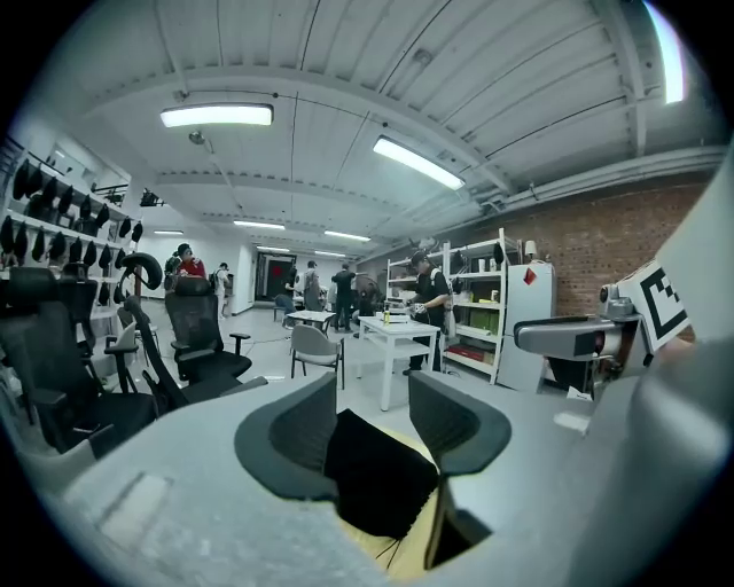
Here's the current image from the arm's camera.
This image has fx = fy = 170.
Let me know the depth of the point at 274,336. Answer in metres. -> 3.270
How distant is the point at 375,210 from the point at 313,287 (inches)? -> 80.2
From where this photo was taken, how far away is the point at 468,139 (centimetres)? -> 142.4
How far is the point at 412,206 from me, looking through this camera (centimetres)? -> 312.1
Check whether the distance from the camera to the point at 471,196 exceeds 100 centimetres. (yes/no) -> Yes
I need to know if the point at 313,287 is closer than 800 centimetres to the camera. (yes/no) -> Yes
